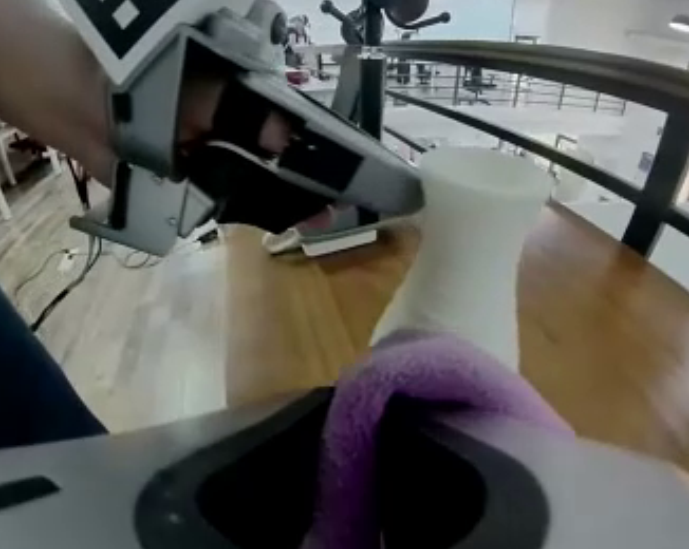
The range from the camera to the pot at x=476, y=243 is 0.13 m.
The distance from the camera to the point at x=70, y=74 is 0.10 m.
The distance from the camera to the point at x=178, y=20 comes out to 0.08 m.
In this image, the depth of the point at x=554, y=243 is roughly 0.42 m.
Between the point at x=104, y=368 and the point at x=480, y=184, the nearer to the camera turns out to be the point at x=480, y=184.
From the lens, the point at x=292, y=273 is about 0.39 m away.
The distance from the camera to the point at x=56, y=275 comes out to 1.57 m.
